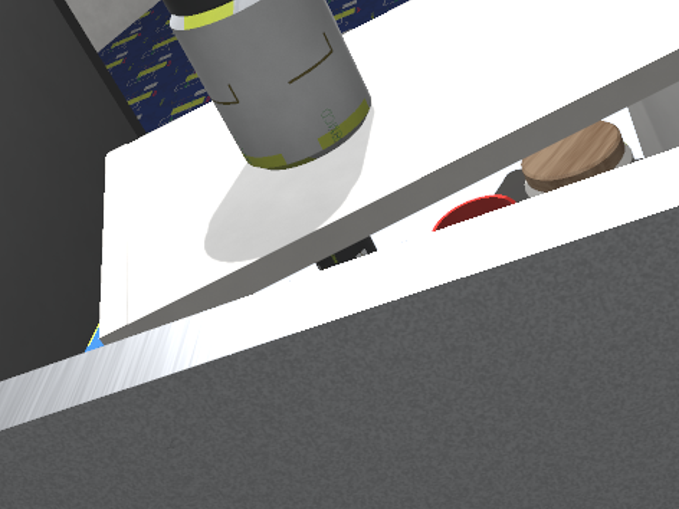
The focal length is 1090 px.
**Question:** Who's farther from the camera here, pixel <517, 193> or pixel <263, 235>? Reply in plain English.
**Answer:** Pixel <517, 193> is farther.

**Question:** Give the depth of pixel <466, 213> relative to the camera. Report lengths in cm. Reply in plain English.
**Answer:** Roughly 85.3 cm from the viewpoint.

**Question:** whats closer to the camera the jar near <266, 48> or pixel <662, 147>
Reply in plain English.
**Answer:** The jar near <266, 48>, by the look of it.

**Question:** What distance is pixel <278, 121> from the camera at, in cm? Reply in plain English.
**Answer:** 62.8 cm, roughly.

